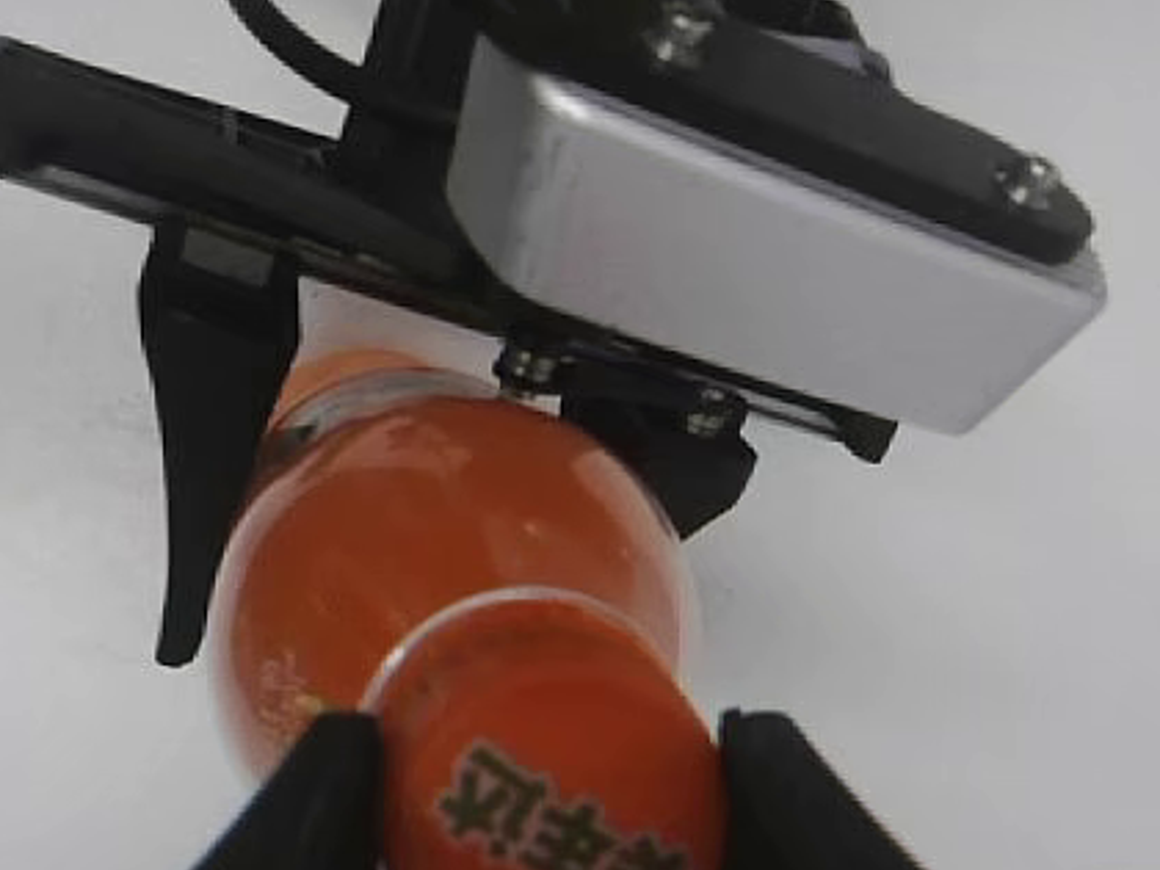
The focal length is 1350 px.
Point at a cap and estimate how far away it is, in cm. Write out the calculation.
Position in the image: (551, 788)
Opposite edges: (384, 810), (718, 768)
Apparent span = √((718 - 384)² + (810 - 768)²) = 337 px
True span ≈ 2.7 cm
Distance from the camera = focal length × true span / apparent span = 1350 × 2.7 / 337 = 10.8 cm
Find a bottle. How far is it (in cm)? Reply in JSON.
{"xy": [446, 567], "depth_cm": 13.9}
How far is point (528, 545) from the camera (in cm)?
14.3
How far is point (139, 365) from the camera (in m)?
0.314
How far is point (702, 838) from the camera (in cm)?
10.7
